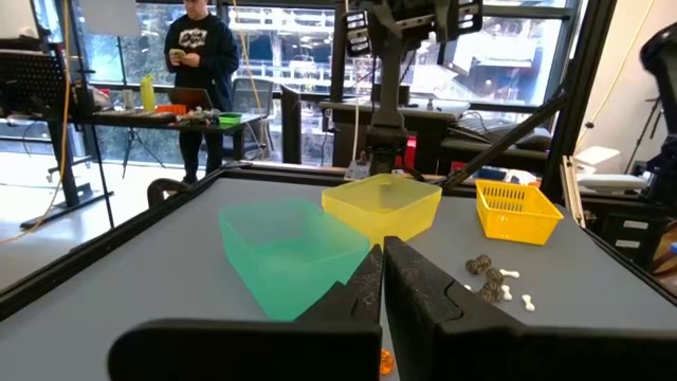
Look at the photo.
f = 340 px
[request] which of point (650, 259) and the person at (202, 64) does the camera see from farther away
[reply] The person at (202, 64).
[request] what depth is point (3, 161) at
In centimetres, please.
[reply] 318.5 cm.
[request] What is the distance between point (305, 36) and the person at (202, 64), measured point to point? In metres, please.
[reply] 1.017 m.
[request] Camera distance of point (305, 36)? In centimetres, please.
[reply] 295.5 cm.
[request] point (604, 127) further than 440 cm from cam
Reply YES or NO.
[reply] NO.
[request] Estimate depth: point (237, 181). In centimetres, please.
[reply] 75.7 cm.
